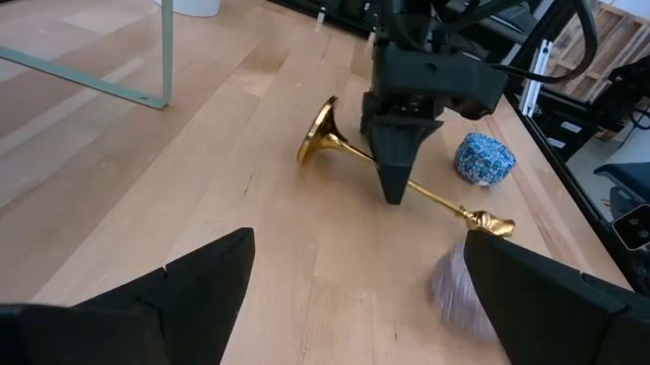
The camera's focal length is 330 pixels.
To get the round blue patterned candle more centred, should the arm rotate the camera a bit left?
No.
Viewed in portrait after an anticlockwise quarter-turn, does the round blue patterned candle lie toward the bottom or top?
Top.
